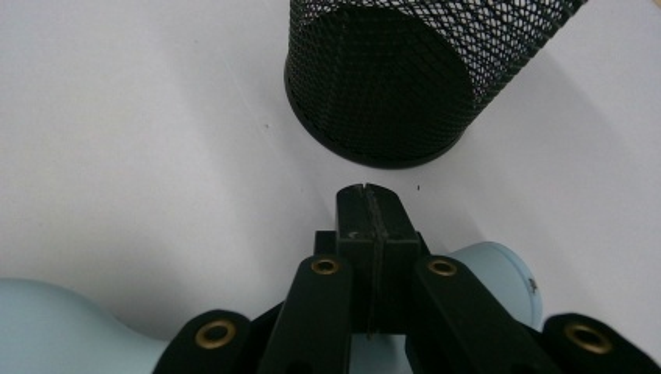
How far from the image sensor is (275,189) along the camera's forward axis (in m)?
0.13

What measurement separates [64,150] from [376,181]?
0.12 metres

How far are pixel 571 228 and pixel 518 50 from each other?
8.8 cm

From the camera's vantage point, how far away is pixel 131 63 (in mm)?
139

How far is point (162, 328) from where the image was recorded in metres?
0.10

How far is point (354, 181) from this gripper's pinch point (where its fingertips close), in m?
0.02

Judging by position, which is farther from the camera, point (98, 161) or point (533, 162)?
point (533, 162)

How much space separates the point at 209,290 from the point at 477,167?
115mm

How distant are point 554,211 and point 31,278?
0.629 feet

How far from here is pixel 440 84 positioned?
9.5cm

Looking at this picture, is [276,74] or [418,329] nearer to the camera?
[418,329]

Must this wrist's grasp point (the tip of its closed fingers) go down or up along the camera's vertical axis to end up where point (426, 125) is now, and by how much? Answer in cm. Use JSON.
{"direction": "up", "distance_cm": 2.7}

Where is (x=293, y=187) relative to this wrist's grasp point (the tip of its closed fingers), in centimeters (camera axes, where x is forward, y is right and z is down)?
(1.5, -2.2, -0.6)

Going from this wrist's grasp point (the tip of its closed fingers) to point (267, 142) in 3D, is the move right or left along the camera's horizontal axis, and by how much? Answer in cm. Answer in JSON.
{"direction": "left", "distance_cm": 3.3}

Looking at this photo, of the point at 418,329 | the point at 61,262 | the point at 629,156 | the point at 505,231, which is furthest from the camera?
the point at 629,156

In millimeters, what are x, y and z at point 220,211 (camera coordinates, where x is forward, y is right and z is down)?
(121, -39, 9)

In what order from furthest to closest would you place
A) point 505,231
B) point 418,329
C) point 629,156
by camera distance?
point 629,156, point 505,231, point 418,329

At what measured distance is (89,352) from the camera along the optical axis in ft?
0.24

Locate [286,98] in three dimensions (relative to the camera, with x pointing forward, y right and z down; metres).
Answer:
(0.142, -0.018, -0.037)

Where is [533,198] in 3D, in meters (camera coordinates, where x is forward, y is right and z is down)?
(0.141, 0.085, 0.005)

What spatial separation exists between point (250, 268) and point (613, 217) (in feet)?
0.49

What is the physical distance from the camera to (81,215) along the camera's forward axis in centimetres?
11.5

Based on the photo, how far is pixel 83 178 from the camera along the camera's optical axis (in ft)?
0.39

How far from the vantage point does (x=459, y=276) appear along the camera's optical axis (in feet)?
0.21

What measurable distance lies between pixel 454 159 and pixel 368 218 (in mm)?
78

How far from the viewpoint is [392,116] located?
0.358 feet

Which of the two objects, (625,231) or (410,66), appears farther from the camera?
(625,231)
